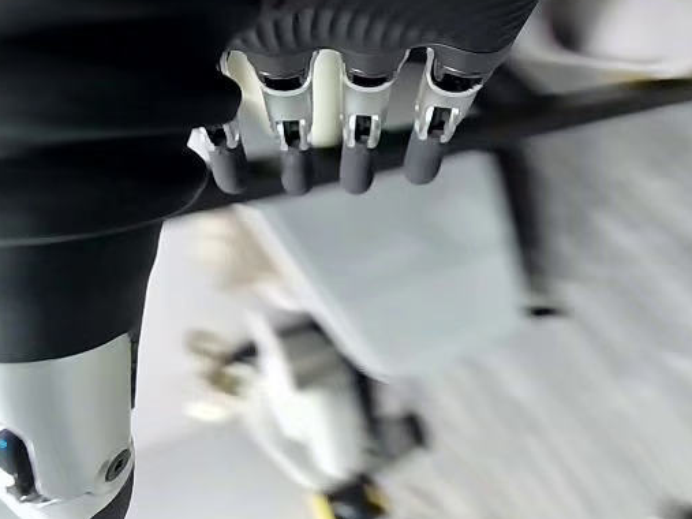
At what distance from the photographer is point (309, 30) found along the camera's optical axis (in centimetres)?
7.7

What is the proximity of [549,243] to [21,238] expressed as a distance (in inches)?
44.01

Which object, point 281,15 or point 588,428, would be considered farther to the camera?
point 588,428

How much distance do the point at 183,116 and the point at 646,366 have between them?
3.588 feet

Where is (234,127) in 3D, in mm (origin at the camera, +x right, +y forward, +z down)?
(-37, 143, -44)

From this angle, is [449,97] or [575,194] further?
[575,194]

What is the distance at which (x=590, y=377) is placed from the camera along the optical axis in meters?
1.056

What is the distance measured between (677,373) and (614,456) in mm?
325

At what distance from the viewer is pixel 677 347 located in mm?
840

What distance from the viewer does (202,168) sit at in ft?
0.234

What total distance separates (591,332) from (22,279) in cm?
114.0

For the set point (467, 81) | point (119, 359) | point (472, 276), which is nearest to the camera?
point (119, 359)

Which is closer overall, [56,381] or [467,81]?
[56,381]

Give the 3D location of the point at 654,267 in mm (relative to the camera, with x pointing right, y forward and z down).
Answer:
(586, 838, 15)

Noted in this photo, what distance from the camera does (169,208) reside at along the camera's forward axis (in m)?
0.067

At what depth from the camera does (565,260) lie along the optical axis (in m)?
1.014

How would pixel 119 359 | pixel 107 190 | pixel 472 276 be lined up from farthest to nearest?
pixel 472 276
pixel 119 359
pixel 107 190

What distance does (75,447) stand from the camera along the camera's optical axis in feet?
0.277

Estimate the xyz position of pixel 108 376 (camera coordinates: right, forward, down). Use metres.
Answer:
(-0.046, 0.082, 0.022)

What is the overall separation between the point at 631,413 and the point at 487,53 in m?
1.135

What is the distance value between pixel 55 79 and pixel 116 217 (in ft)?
0.065

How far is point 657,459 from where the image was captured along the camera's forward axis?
3.107ft

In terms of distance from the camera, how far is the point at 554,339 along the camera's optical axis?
112.2 centimetres
